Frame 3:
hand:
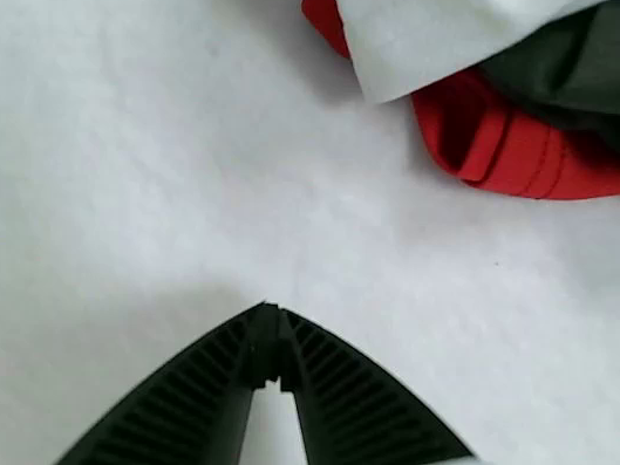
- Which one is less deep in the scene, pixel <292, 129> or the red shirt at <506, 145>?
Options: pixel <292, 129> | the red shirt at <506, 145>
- the red shirt at <506, 145>
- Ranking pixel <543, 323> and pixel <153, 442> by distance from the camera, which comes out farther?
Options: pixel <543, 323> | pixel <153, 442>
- pixel <543, 323>
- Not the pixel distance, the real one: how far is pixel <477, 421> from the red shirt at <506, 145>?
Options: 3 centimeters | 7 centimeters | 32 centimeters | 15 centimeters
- 7 centimeters
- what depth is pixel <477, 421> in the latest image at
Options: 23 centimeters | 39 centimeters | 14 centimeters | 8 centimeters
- 14 centimeters
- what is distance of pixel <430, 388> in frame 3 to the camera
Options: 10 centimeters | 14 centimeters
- 14 centimeters
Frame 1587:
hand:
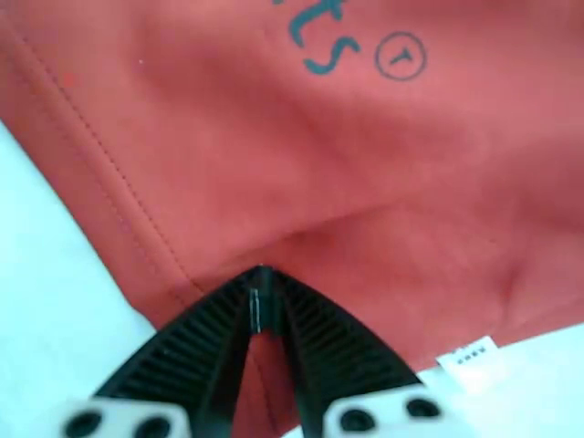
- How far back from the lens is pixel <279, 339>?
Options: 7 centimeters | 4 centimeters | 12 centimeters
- 12 centimeters
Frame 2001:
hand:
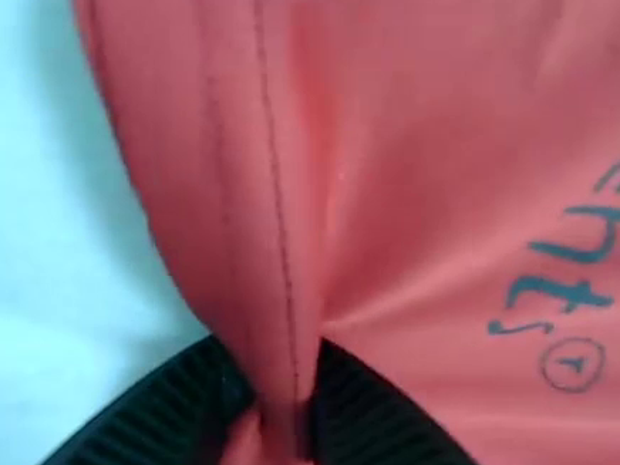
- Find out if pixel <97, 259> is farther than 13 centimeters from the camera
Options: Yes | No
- No
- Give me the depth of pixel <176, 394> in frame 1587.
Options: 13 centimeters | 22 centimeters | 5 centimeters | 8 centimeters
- 8 centimeters
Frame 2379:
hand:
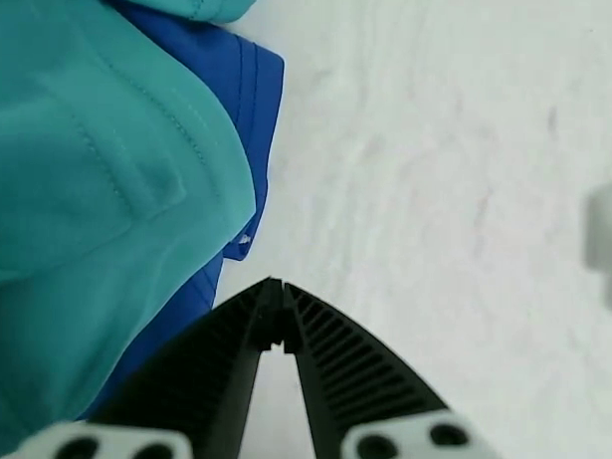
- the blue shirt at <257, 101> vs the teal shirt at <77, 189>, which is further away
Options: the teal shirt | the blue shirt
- the blue shirt
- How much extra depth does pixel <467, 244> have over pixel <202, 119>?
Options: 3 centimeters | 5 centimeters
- 5 centimeters
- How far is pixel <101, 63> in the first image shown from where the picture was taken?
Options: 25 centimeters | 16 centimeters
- 16 centimeters
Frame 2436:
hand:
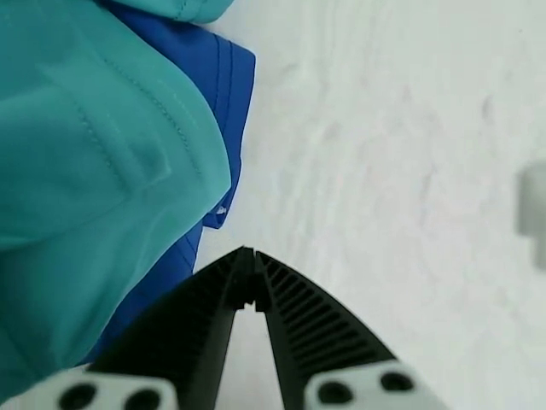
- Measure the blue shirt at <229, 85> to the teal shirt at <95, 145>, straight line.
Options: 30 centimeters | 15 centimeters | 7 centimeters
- 7 centimeters
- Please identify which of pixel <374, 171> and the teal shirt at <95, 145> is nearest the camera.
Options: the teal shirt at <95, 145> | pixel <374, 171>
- the teal shirt at <95, 145>
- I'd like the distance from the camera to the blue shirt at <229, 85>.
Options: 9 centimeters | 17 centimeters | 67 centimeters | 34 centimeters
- 17 centimeters
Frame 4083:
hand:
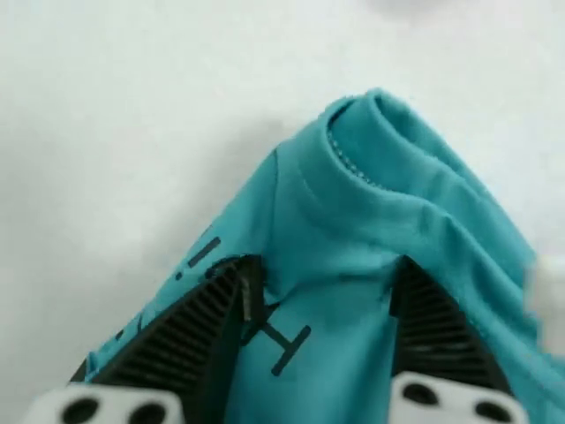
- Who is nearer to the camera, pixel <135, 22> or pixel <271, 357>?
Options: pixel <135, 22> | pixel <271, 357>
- pixel <271, 357>
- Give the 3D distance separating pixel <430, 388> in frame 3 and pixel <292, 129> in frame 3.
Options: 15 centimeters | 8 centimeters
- 8 centimeters
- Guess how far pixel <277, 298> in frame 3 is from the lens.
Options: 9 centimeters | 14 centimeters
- 14 centimeters
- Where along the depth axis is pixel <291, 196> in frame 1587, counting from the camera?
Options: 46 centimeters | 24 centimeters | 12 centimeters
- 12 centimeters
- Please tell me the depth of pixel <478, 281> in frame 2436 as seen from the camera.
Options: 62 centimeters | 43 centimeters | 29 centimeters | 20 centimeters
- 20 centimeters
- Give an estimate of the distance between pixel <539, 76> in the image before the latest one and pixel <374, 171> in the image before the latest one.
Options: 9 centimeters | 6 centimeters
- 9 centimeters
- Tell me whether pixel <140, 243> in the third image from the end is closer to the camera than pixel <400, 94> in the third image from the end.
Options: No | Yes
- Yes
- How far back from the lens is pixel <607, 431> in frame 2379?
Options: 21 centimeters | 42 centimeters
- 21 centimeters
